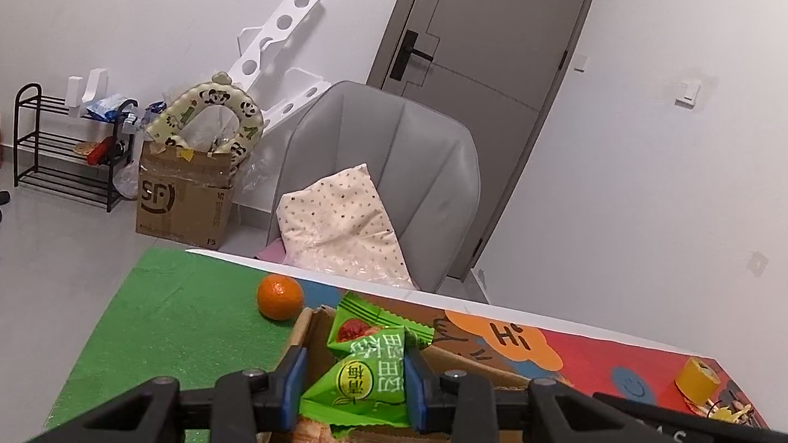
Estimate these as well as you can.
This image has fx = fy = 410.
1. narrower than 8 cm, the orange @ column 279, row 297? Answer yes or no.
yes
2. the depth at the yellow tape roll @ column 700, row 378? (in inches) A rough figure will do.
18 in
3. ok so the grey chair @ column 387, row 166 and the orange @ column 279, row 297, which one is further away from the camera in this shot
the grey chair
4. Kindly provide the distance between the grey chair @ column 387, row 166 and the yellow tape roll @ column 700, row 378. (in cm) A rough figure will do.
83 cm
